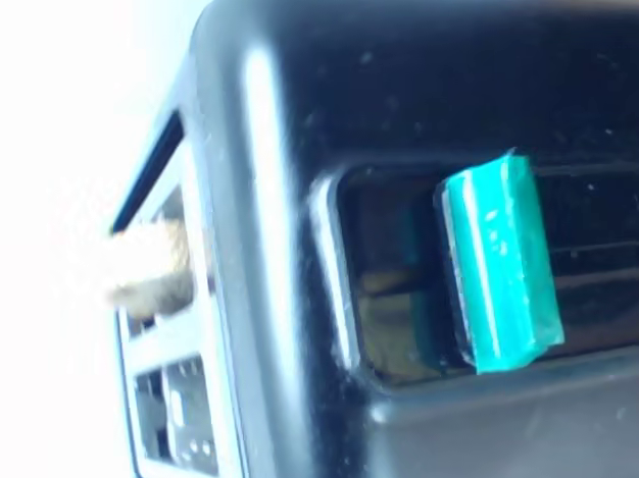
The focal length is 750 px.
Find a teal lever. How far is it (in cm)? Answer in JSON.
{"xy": [501, 263], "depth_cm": 19.9}
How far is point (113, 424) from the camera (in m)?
0.492
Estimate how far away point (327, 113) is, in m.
0.210
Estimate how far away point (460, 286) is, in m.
0.209
